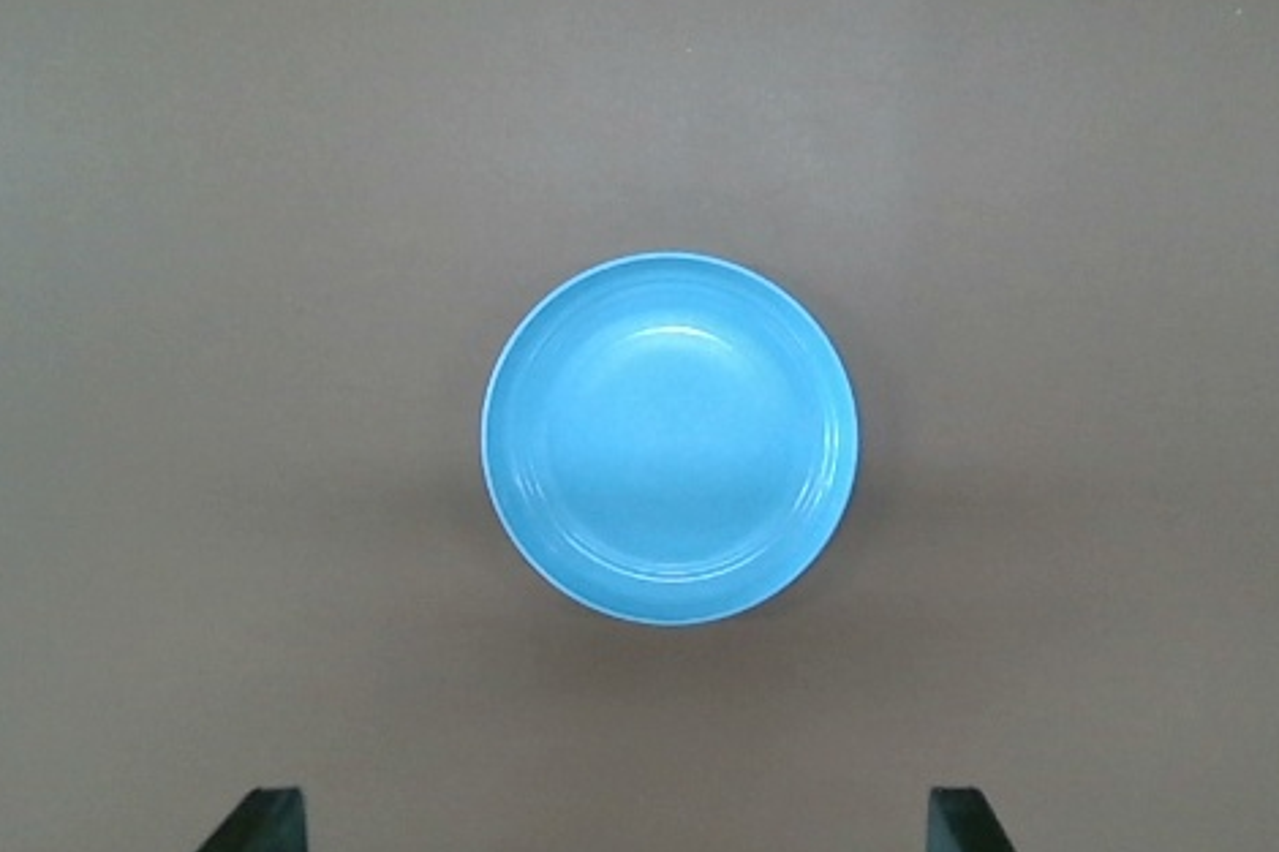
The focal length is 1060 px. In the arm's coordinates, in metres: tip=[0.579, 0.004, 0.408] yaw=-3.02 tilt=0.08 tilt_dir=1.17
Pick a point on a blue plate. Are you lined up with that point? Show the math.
Blue plate: at (668, 401)
Where the gripper would land: (696, 411)
Offset right in the picture ≈ -0.015 m
Offset up in the picture ≈ 0.005 m
Picture right, in the arm's axes = (cos(yaw), sin(yaw)) = (cos(-3.02), sin(-3.02)) = (-0.993, -0.121)
Picture up, in the arm's axes = (-sin(yaw), cos(yaw)) = (0.121, -0.993)
Move = offset right × picture right + offset up × picture up = -0.015 × (-0.993, -0.121) + 0.005 × (0.121, -0.993) = (0.015, -0.003) m
New position = tip + move = (0.579, 0.004) + (0.015, -0.003) = (0.594, 0.001) m
Distance to move = √(0.015² + (-0.003)²) = 0.015 m
Lined up (within 0.02 m)? 0.015 < 0.02, so yes
